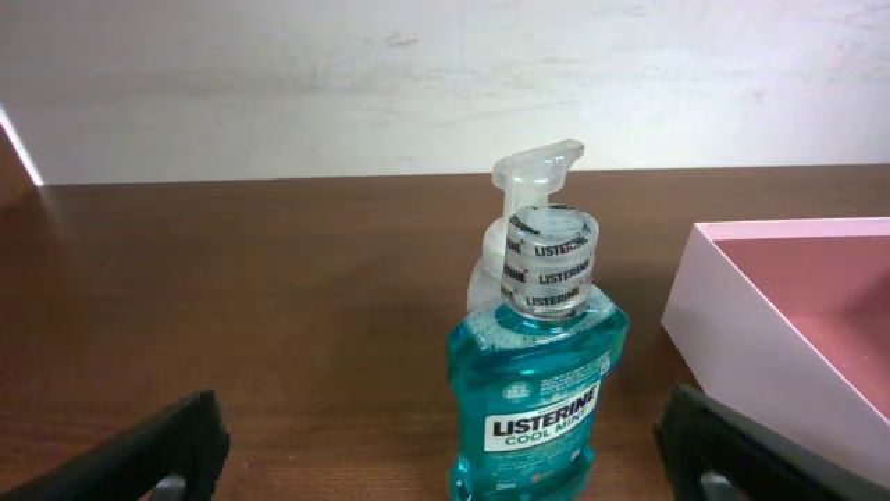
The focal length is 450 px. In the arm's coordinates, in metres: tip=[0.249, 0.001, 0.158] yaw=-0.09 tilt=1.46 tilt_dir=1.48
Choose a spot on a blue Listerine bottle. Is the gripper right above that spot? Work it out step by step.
Blue Listerine bottle: pixel (536, 343)
Spot straight below the gripper: below the image
Gap right in the image ≈ 0.033 m
Gap up in the image ≈ 0.059 m
Image right, in the arm's axes = (cos(yaw), sin(yaw)) = (cos(-0.09), sin(-0.09)) = (0.996, -0.090)
Image up, in the arm's axes = (-sin(yaw), cos(yaw)) = (0.090, 0.996)
Move = gap right × image right + gap up × image up = 0.033 × (0.996, -0.090) + 0.059 × (0.090, 0.996) = (0.038, 0.056) m
New position = tip + move = (0.249, 0.001) + (0.038, 0.056) = (0.287, 0.057) m
Distance to move = √(0.038² + 0.056²) = 0.068 m
Lined up (within 0.02 m)? 0.068 ≥ 0.02, so no
